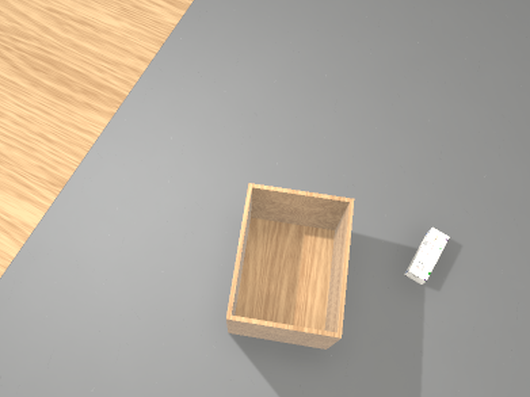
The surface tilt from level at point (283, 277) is 0 deg.
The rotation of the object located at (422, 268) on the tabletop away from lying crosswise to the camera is 58 deg.
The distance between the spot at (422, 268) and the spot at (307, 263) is 14.1 cm.
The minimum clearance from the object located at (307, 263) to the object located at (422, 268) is 8.8 cm.
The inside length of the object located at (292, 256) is 14.4 cm.
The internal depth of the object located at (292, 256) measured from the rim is 11.1 cm.
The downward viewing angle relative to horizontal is 70 deg.
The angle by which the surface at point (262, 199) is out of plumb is 0 deg.
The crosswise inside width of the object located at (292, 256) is 11.1 cm.
